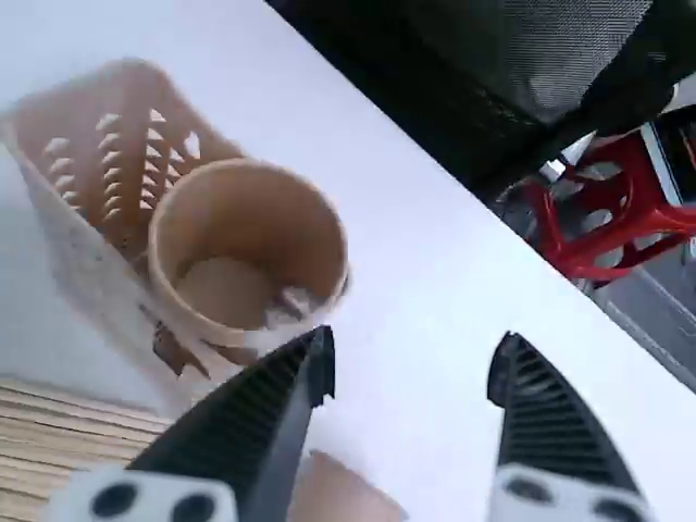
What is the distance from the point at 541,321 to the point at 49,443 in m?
0.397

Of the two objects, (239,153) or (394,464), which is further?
(394,464)

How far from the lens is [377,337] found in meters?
0.390

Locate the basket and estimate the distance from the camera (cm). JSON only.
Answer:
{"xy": [82, 135], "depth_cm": 24.1}

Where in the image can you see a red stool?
[609, 208]

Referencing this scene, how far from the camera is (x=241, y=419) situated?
0.314ft

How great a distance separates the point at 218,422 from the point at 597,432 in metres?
0.072

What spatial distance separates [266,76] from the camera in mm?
430

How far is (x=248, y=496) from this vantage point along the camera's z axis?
7.7 cm

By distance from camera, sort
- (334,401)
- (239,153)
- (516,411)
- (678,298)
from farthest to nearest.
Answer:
(678,298) → (334,401) → (239,153) → (516,411)

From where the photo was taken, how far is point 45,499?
10.80 inches

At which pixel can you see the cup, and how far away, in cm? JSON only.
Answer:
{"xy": [251, 250], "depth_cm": 33.6}

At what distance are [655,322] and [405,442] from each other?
159.8 centimetres

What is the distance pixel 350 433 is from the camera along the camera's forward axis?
356mm

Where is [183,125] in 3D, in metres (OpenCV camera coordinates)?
(-0.089, -0.070, 0.252)

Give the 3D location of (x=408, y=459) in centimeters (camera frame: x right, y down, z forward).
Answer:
(3.8, 14.8, 36.8)

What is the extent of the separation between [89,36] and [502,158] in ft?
1.784

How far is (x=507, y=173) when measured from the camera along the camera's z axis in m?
0.732

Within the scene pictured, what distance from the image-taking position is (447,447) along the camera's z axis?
1.257ft
